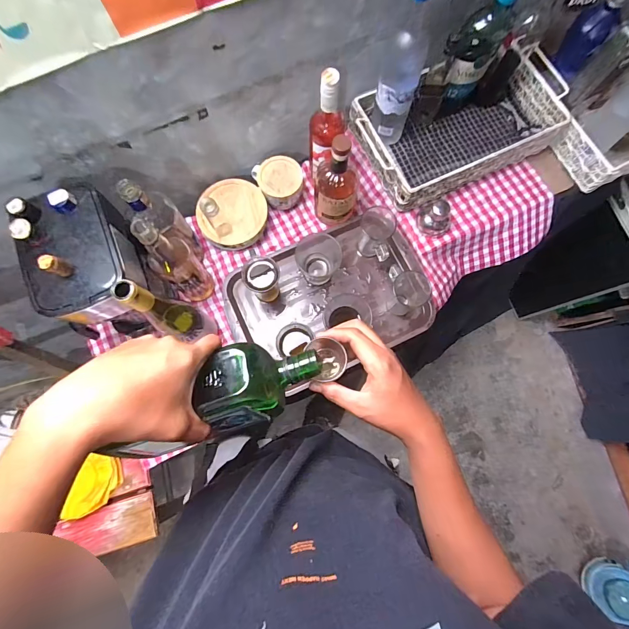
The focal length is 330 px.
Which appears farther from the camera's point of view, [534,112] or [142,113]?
[534,112]

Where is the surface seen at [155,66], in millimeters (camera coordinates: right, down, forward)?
(-230, -359, 477)

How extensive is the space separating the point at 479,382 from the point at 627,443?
0.56 metres

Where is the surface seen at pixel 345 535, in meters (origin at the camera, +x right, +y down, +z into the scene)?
(0.026, 0.186, 0.279)

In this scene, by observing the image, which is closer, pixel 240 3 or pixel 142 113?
pixel 240 3

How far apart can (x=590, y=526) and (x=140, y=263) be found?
68.62 inches

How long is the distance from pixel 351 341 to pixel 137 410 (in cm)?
20.3

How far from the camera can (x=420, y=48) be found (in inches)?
22.26

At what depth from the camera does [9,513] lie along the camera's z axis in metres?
0.21

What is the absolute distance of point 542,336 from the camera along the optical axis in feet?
4.60

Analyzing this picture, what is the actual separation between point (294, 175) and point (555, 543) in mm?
1552

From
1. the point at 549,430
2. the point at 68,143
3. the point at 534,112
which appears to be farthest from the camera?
the point at 549,430

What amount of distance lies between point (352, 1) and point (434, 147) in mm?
342

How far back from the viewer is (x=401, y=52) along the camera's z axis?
571 mm

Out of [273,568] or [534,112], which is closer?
[273,568]

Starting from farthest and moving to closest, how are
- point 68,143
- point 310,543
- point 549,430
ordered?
point 549,430 > point 68,143 > point 310,543

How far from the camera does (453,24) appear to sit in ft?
2.04

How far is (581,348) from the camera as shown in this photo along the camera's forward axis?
131.5 cm

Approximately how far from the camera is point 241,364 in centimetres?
31.2

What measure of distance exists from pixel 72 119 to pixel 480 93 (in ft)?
2.64

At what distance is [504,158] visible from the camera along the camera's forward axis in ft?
2.35

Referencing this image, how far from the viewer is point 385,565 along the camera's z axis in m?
0.25

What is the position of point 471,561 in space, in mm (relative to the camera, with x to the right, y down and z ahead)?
(162, 255, 341)
